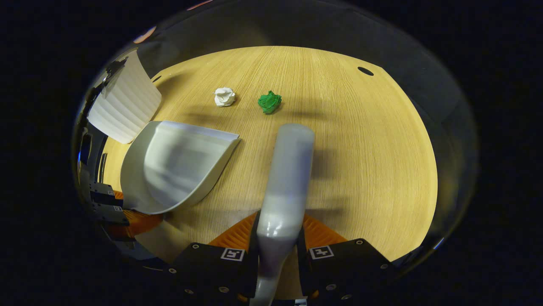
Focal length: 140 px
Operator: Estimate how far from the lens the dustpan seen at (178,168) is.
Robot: 7.1 in
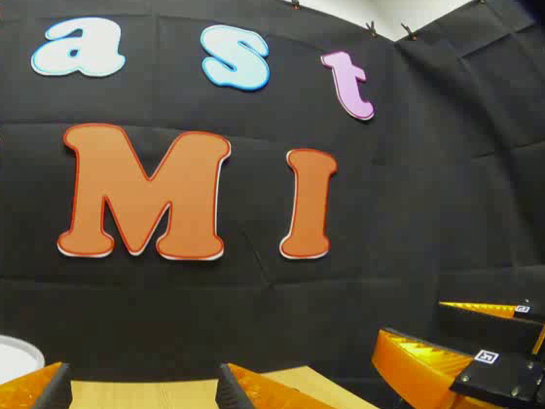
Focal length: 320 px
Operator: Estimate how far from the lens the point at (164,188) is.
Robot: 10.5 in
